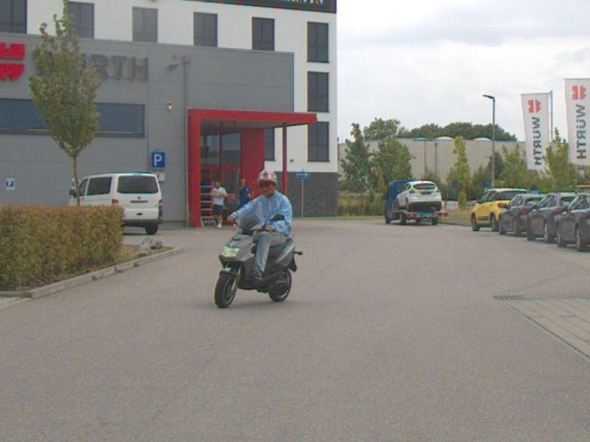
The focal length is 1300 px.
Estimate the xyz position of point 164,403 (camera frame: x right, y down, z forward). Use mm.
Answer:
(-899, 1197, 9061)

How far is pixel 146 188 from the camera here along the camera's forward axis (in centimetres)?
4367

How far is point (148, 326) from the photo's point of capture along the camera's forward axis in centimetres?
1416

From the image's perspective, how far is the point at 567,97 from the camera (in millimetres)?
59858

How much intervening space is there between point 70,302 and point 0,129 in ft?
103

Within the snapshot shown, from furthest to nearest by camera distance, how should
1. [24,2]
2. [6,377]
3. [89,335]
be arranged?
[24,2], [89,335], [6,377]

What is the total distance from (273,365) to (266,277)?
598cm

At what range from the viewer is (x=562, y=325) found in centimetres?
1457

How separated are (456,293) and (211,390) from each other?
9.61 metres

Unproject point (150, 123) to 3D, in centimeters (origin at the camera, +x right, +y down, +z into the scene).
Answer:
(-549, -351, 4973)

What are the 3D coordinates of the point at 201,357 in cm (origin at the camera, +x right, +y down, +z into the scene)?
(-82, 115, 1157)

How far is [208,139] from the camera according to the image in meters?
59.3

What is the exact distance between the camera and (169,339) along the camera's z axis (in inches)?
509

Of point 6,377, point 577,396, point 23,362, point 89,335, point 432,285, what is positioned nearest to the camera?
point 577,396

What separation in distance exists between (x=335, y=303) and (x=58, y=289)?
435 cm

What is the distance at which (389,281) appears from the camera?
70.2ft

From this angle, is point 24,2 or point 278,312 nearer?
point 278,312

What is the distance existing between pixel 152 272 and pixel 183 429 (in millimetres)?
15784

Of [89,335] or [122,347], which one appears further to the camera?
[89,335]

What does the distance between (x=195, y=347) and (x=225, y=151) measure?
43.5 m

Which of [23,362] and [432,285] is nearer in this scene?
[23,362]

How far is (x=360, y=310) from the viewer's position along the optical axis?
1647cm

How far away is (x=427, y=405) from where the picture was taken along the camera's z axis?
914 centimetres
